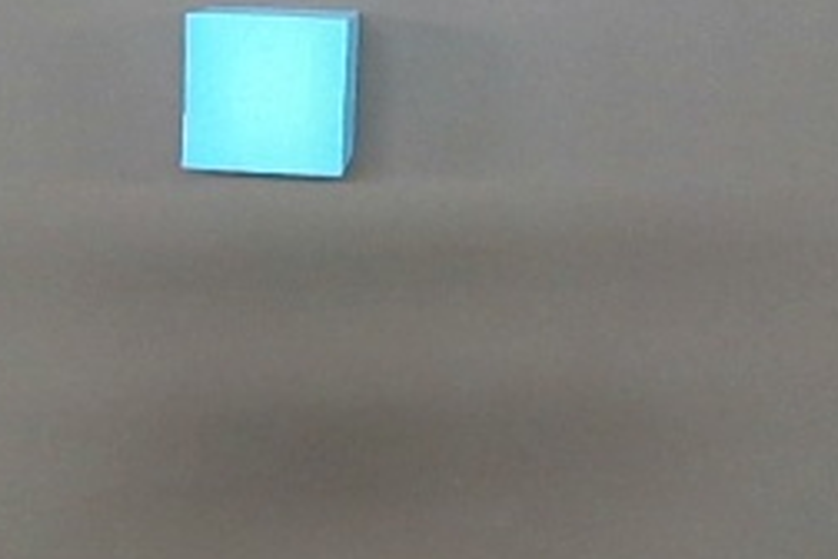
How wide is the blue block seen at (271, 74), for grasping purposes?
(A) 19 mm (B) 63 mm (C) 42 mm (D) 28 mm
B
